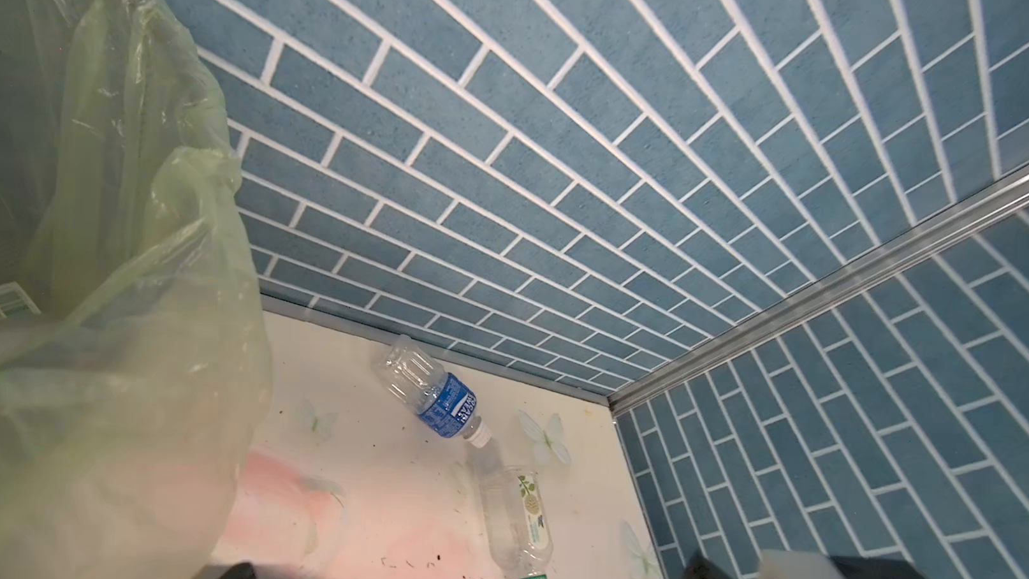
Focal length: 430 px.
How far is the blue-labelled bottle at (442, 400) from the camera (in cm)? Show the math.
Physical span ≈ 16.5 cm
Edge pixels: (387, 354), (488, 440)
Span in pixels = √((488 - 387)² + (440 - 354)²) = 133 px
Depth = focal length · physical span / span in pixels = 430 · 16.5 / 133 = 53.3 cm
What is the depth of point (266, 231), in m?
0.44
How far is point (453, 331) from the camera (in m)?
0.64
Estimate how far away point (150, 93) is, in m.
0.19
